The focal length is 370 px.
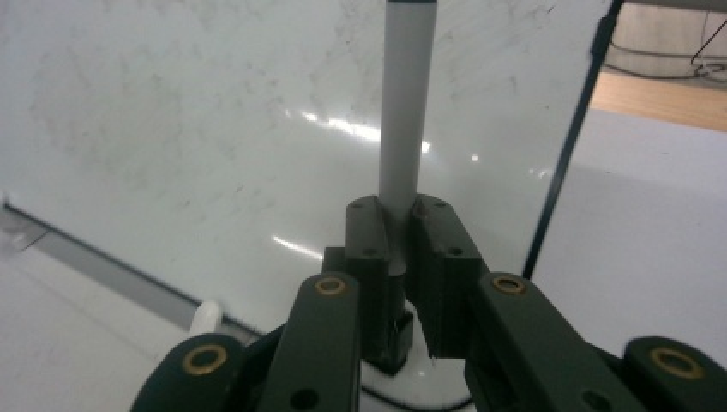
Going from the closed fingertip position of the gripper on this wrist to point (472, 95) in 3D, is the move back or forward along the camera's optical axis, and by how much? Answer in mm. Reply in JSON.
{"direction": "forward", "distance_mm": 20}

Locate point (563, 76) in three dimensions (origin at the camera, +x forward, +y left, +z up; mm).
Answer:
(123, -67, 43)

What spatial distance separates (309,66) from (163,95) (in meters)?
0.081

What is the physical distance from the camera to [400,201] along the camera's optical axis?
3.82 inches

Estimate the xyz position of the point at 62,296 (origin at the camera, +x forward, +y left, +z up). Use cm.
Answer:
(21.3, 17.3, -5.2)

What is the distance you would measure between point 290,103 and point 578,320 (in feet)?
0.569

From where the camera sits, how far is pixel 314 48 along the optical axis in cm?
15.5

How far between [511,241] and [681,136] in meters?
0.233

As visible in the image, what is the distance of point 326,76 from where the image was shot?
6.01 inches

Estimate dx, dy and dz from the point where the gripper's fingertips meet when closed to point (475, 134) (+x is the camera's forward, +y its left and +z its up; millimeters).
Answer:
(20, -31, 32)

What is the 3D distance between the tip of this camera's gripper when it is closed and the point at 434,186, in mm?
32

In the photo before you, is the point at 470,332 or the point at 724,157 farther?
the point at 724,157

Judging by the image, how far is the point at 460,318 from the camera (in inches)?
3.05

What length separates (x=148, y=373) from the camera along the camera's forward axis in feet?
0.596

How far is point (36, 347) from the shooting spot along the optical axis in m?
0.194

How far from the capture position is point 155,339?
0.632 feet

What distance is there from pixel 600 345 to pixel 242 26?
0.224 meters

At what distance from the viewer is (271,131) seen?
16.1cm

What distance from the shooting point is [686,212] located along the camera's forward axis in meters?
0.223

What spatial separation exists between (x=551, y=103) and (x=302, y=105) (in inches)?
3.71

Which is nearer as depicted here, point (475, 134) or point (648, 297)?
point (475, 134)

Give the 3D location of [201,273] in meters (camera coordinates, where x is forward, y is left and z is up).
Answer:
(0.170, 0.074, -0.031)

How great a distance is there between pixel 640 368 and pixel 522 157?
8.3 cm

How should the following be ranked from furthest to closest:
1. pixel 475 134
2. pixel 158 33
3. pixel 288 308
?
pixel 158 33
pixel 288 308
pixel 475 134

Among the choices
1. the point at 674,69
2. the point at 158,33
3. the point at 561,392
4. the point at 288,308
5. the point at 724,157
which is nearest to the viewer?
the point at 561,392

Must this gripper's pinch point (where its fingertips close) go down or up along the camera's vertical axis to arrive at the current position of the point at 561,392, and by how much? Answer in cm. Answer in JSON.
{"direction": "down", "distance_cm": 1.8}

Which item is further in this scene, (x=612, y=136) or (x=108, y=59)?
(x=612, y=136)
